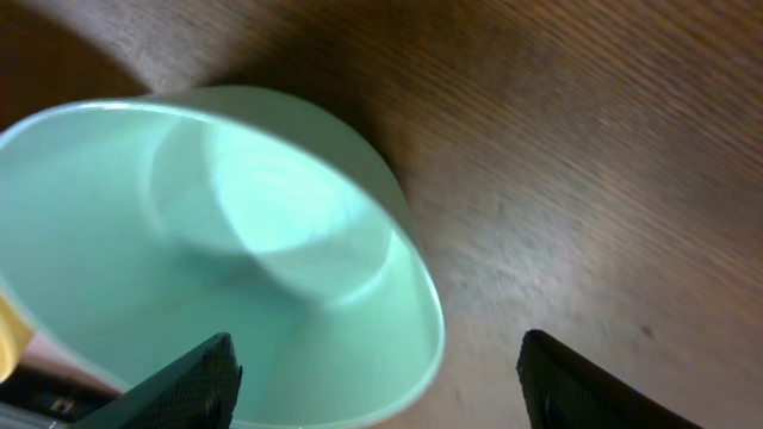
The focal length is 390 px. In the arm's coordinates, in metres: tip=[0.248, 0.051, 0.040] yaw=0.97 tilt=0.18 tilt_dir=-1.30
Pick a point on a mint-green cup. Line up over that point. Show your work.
Mint-green cup: pixel (205, 219)
Spot straight below the gripper: (396, 234)
Offset right in the picture ≈ -0.071 m
Offset up in the picture ≈ -0.001 m
Picture right, in the arm's axes = (cos(yaw), sin(yaw)) = (cos(0.97), sin(0.97)) = (0.565, 0.825)
Picture up, in the arm's axes = (-sin(yaw), cos(yaw)) = (-0.825, 0.565)
Move = offset right × picture right + offset up × picture up = -0.071 × (0.565, 0.825) + (-0.001) × (-0.825, 0.565) = (-0.039, -0.059) m
New position = tip + move = (0.248, 0.051) + (-0.039, -0.059) = (0.209, -0.008) m
Length of the move = √((-0.039)² + (-0.059)²) = 0.071 m
Lined up to begin with (within 0.02 m)? 0.071 ≥ 0.02, so no
